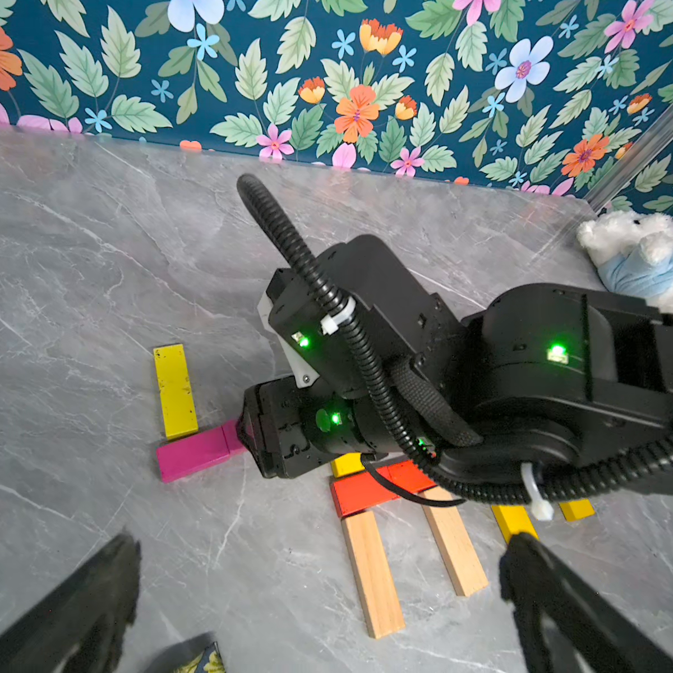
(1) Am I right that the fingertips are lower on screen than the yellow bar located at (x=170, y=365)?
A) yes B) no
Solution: A
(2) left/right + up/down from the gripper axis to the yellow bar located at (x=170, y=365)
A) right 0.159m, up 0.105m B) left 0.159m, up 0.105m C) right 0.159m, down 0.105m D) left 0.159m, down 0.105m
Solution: D
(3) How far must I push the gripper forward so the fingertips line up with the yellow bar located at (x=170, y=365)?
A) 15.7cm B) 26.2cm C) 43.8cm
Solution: B
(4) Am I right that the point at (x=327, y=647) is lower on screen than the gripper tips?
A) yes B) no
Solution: A
